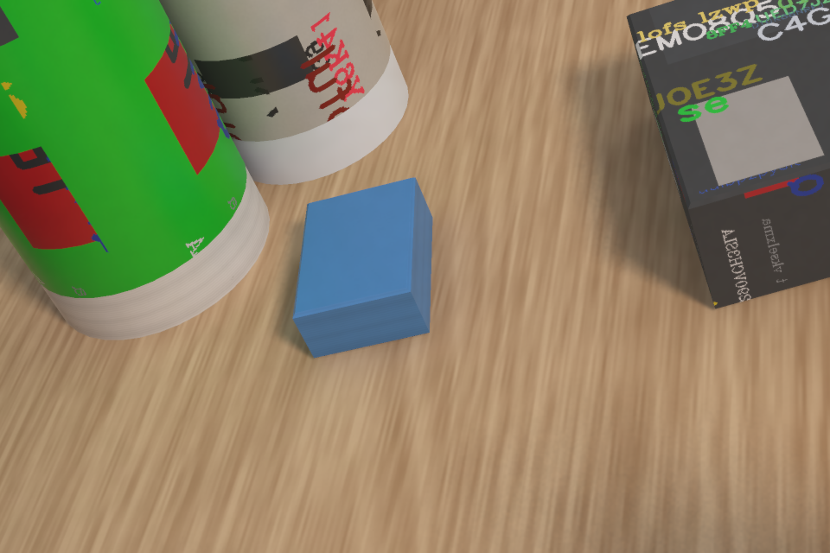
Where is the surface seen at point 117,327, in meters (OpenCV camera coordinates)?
(-0.072, 0.012, 0.350)

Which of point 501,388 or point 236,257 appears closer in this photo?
point 501,388

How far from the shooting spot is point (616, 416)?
0.28 m

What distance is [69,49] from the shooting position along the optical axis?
0.995 ft

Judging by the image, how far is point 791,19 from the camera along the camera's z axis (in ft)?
1.01

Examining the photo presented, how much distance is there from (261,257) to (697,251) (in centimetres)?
11.1

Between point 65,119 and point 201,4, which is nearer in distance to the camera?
point 65,119

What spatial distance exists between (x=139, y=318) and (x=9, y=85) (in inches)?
2.75

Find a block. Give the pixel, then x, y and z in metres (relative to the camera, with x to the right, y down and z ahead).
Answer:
[365, 269], at (-0.011, -0.002, 0.319)

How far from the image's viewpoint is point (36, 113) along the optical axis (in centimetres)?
30.8

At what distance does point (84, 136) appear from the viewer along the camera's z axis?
31.4 centimetres

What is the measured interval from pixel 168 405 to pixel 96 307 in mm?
34

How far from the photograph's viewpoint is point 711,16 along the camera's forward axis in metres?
0.32

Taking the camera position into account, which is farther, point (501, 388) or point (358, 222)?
point (358, 222)

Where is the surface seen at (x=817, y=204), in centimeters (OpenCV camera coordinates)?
(7.8, -1.4, 27.8)

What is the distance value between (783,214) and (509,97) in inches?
4.36

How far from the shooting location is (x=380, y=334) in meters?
0.32

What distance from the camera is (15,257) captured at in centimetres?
39.5
